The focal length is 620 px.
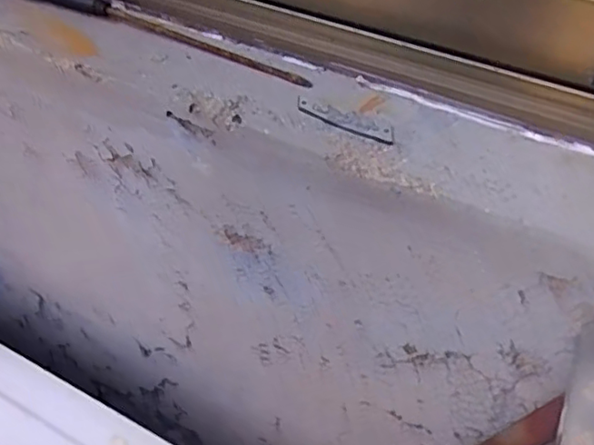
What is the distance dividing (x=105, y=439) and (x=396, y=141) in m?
0.438

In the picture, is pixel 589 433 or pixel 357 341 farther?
pixel 357 341

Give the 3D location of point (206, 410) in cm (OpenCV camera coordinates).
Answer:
(-11.9, 24.7, 81.6)

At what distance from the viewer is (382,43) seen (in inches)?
19.85

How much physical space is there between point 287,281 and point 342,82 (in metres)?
0.181

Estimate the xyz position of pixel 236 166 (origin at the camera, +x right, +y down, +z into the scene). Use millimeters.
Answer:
(-48, -44, 489)

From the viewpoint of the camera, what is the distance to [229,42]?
54.3 centimetres

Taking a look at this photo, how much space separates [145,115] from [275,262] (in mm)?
166

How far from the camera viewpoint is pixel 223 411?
791 mm

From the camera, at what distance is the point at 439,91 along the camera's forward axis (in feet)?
1.605

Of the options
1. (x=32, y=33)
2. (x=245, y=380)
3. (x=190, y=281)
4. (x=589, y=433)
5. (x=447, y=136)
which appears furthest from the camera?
(x=245, y=380)

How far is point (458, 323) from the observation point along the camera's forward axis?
488 mm

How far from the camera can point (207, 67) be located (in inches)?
20.16

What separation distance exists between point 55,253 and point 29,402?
0.173m

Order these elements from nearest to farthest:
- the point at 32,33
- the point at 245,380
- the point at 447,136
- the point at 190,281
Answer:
the point at 447,136 → the point at 32,33 → the point at 190,281 → the point at 245,380

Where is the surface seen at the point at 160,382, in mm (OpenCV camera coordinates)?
(-183, 214, 826)

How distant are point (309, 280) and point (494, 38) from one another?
0.250 metres

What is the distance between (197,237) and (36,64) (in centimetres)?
20.8

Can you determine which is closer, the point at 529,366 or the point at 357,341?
the point at 529,366

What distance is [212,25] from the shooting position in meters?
0.569

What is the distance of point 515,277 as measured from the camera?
42.9 centimetres

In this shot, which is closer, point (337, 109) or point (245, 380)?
point (337, 109)

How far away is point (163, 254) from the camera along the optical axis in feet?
2.045
